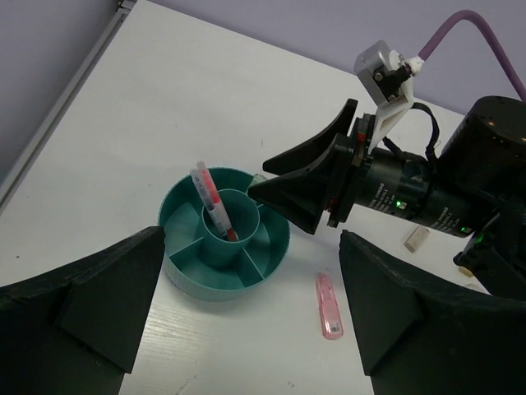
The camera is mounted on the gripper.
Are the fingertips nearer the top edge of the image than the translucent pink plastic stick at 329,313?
Yes

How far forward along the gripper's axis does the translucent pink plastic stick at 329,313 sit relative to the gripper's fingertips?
3.1 inches

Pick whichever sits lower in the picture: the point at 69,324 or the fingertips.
The point at 69,324

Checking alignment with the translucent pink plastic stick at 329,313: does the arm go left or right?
Right

